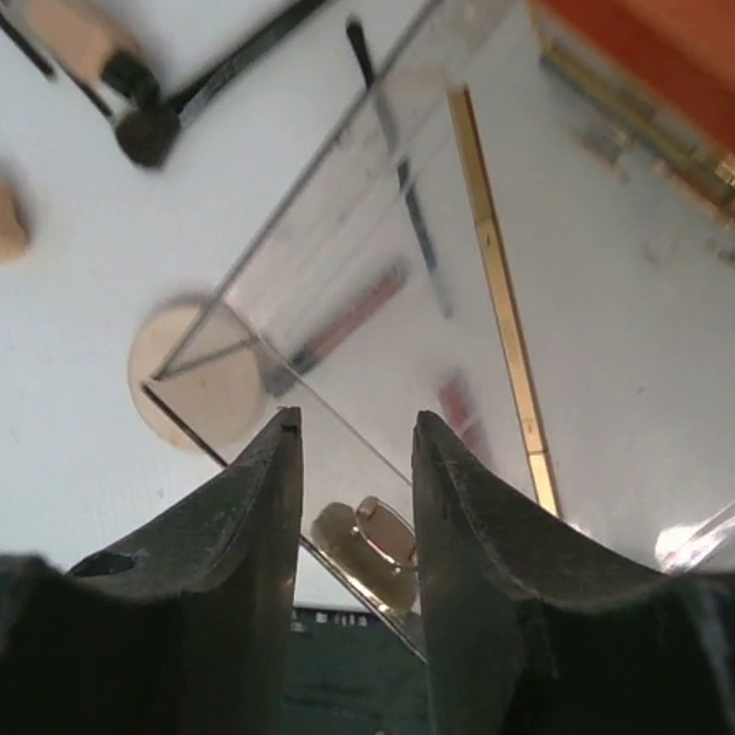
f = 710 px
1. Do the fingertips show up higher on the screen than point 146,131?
No.
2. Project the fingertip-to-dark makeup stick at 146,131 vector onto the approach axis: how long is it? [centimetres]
26.3 cm along the approach axis.
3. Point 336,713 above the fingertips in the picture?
No.
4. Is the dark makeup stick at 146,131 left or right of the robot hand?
Left!
